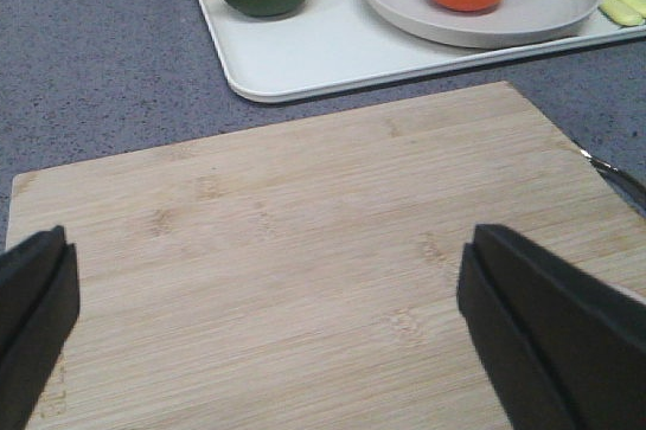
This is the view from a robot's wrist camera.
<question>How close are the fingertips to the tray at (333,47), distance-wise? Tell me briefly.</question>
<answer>Estimated at 359 mm.</answer>
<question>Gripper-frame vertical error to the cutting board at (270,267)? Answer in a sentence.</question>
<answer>The gripper should go 90 mm down.</answer>
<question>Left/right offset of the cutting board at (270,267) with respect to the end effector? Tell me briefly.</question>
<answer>4 mm right, approximately.</answer>
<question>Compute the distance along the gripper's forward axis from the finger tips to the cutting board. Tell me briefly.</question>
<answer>Roughly 146 mm.</answer>
